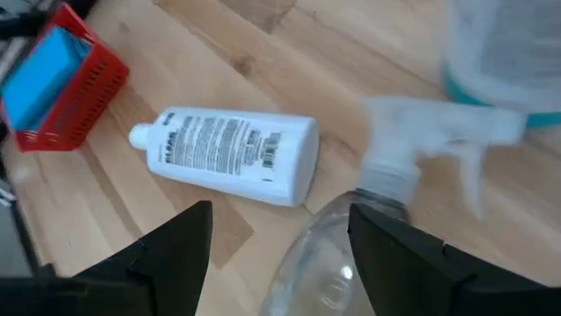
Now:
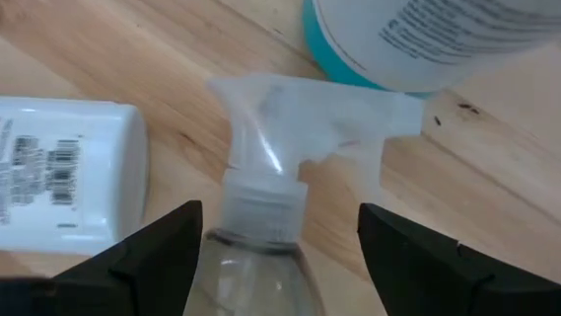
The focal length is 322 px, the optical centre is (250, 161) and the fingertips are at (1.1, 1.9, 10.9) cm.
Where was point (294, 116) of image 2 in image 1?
[410, 121]
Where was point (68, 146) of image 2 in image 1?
[275, 136]
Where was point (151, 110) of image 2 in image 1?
[324, 124]
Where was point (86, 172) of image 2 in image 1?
[281, 152]
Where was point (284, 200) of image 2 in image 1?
[401, 174]
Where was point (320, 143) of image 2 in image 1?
[431, 140]
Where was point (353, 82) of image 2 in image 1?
[463, 102]
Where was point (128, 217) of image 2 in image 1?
[301, 185]
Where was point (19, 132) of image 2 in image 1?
[252, 128]
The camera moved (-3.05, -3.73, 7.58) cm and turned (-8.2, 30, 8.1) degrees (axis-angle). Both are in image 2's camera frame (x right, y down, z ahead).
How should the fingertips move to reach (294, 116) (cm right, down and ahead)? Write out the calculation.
In image 1: (410, 121)
Lens distortion: small
Without the rotation = (410, 121) rotated by (8.2, -30, -8.1) degrees = (222, 69)
Parallax in x = 222 - 294 = -72 px
Pixels from centre = 222 - 250 = -28 px
Depth = (focal length * move right - pixels from centre * move ahead) / parallax = (322 * (-3.05) - (-28) * 7.58) / (-72) = (-982.1 - (-212.24)) / (-72) = -769.86 / (-72) = 10.7 cm
Right of the camera = (x - centre x) * depth / focal length = (294 - 250) * 10.7 / 322 = 1.5 cm
Down from the camera = (y - centre y) * depth / focal length = (116 - 161) * 10.7 / 322 = -1.5 cm
Offset = (right, down, depth) - fingertips = (1.5, -1.5, 10.7) - (1.1, 1.9, 10.9) = (0.4, -3.4, -0.2) cm
Is that point where the fingertips would close? no
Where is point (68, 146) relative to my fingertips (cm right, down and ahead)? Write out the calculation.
In image 1: (275, 136)
Lens distortion: small
Without the rotation = (275, 136) rotated by (8.2, -30, -8.1) degrees = (86, 92)
Parallax in y = 92 - 146 = -54 px
Pixels from centre = 92 - 161 = -69 px
Depth = (focal length * move down - pixels from centre * move ahead) / parallax = (322 * (-3.73) - (-69) * 7.58) / (-54) = (-1201.06 - (-523.02)) / (-54) = -678.04 / (-54) = 12.6 cm
Right of the camera = (x - centre x) * depth / focal length = (68 - 250) * 12.6 / 322 = -7.1 cm
Down from the camera = (y - centre y) * depth / focal length = (146 - 161) * 12.6 / 322 = -0.6 cm
Offset = (right, down, depth) - fingertips = (-7.1, -0.6, 12.6) - (1.1, 1.9, 10.9) = (-8.2, -2.5, 1.7) cm
Is that point where the fingertips would close? no
